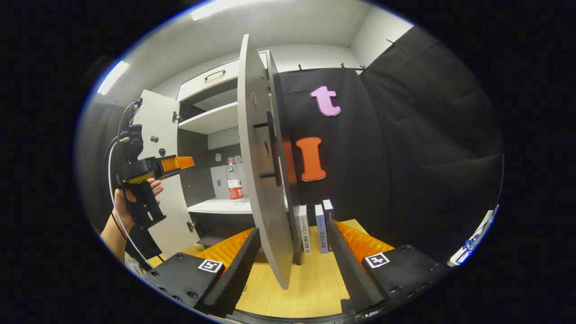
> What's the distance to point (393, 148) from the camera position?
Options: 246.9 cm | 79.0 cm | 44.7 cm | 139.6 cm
79.0 cm
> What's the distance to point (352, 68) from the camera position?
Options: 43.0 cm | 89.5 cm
89.5 cm
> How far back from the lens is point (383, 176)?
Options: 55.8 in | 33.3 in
33.3 in
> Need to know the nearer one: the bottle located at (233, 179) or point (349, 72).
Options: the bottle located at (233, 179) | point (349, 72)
the bottle located at (233, 179)
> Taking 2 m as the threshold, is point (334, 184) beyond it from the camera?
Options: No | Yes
No
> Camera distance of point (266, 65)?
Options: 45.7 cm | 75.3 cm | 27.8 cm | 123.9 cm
45.7 cm
